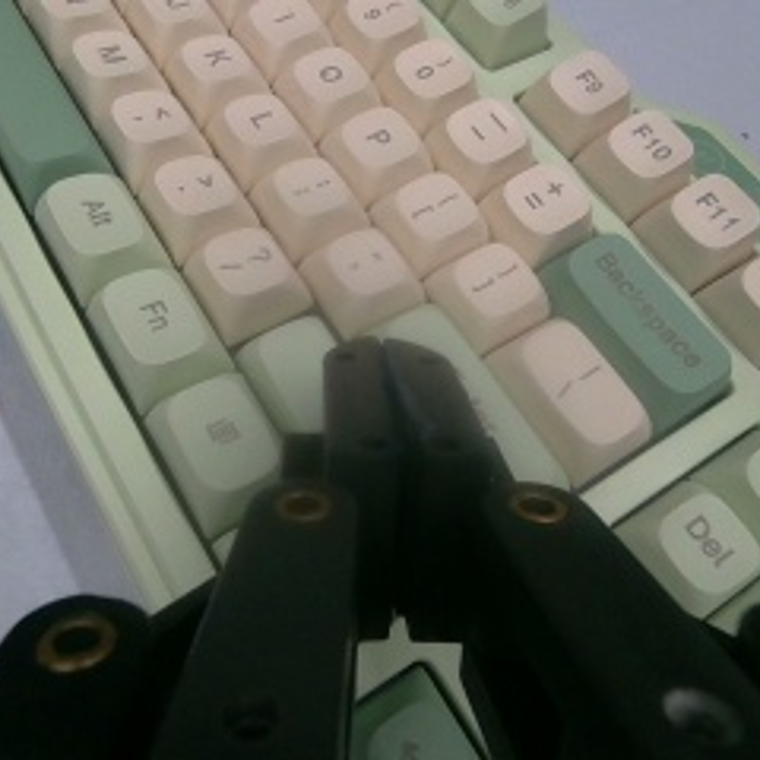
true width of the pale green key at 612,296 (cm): 1.7
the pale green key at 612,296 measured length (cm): 3.4
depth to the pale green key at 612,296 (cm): 12.2
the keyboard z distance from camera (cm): 12.9
